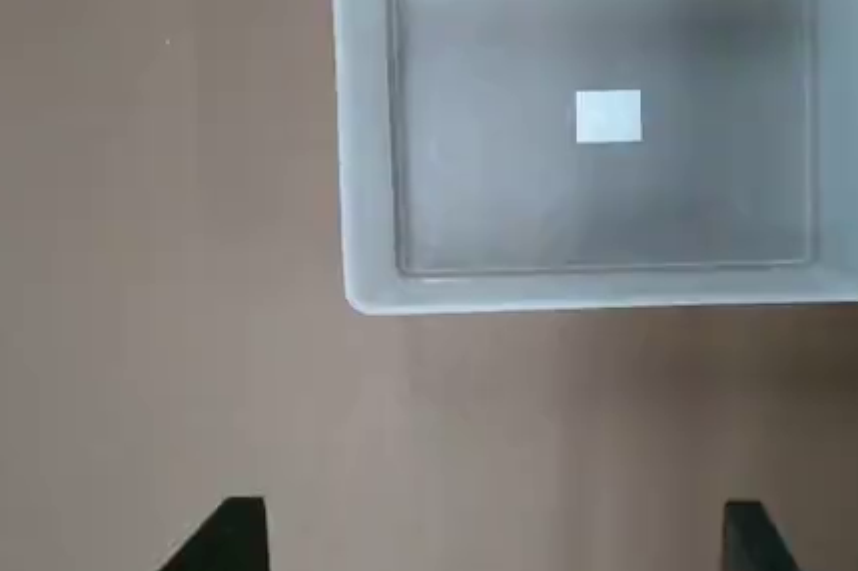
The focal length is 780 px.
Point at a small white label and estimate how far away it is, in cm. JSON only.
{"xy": [609, 114], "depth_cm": 54.8}
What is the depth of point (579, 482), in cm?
56.2
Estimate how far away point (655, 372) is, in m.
0.557
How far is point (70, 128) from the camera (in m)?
0.546
